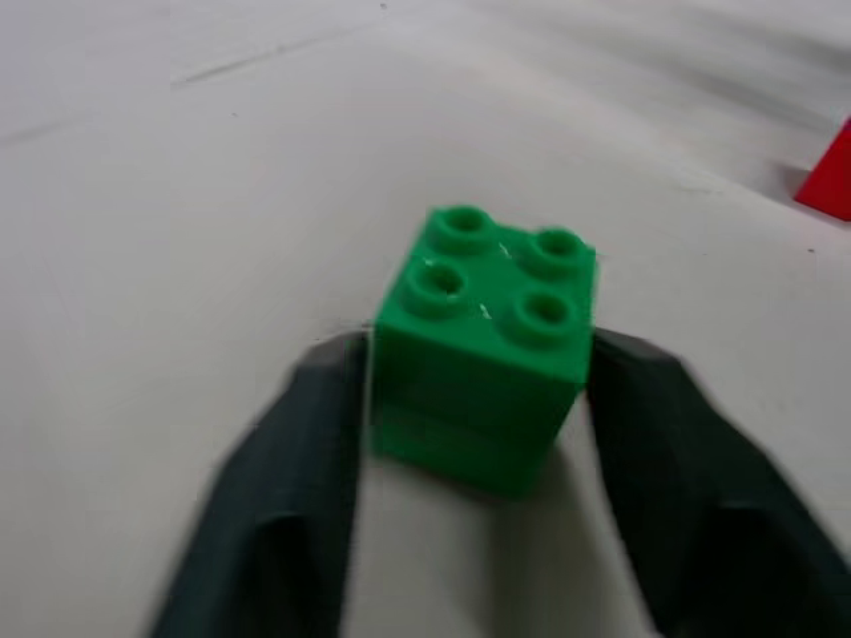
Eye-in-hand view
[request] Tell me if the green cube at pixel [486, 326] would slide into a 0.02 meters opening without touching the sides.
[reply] nope
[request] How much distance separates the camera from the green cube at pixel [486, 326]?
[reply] about 8.4 centimeters
